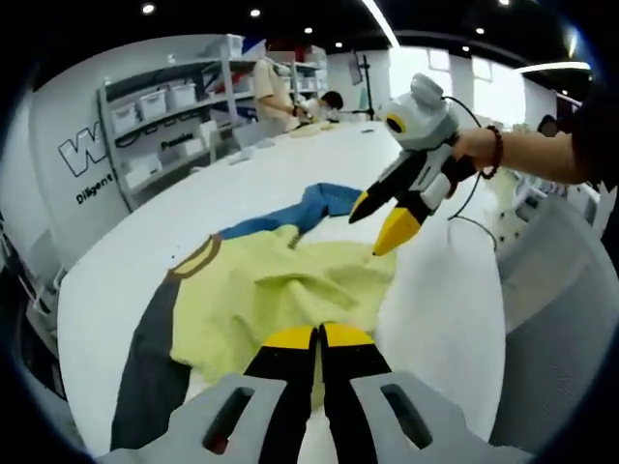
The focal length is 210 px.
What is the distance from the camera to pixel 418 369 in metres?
0.162

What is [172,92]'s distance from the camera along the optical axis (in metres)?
1.329

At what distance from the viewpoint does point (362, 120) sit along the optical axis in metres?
1.667

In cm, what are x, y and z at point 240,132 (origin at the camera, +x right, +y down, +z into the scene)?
(-49.2, -66.0, 120.2)

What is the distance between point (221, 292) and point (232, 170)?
682 millimetres

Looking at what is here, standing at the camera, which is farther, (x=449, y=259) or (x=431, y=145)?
(x=449, y=259)

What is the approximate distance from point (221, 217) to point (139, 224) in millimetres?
388

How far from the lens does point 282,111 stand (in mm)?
1438

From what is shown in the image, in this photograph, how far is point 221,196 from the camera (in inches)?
23.06

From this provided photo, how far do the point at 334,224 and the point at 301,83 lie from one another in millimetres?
4101

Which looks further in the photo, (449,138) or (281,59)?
(281,59)

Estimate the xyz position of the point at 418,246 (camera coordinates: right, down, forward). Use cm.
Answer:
(17.5, 2.6, 31.3)

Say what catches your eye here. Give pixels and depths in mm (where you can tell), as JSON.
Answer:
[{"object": "cloth", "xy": [358, 275], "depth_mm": 266}, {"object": "yellow garment", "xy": [290, 290]}, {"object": "white table", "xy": [435, 309], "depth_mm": 216}, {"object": "dark grey sleeve", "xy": [150, 358]}]

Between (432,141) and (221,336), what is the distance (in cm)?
33.1

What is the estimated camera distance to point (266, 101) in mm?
1344

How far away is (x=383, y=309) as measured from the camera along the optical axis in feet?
0.764

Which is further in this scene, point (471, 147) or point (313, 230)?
point (313, 230)

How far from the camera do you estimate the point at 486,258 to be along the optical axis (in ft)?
0.855
